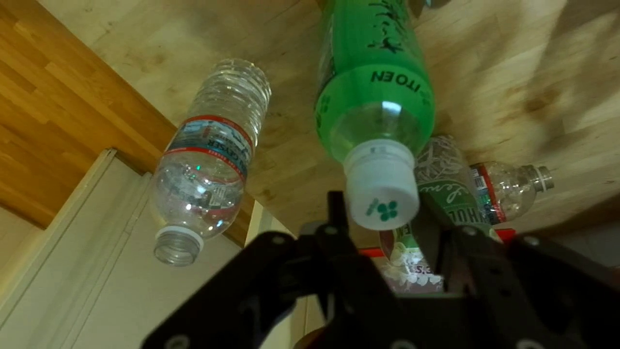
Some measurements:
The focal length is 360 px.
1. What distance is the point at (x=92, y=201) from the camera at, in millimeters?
1544 mm
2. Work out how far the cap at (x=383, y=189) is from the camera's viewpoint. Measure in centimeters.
14.0 cm
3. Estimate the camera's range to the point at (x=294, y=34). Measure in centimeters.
31.2 cm
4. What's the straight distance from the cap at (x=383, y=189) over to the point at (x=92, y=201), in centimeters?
171.7 cm
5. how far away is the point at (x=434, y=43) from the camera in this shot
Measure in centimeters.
31.2 cm
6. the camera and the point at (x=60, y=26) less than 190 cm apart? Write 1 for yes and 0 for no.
1
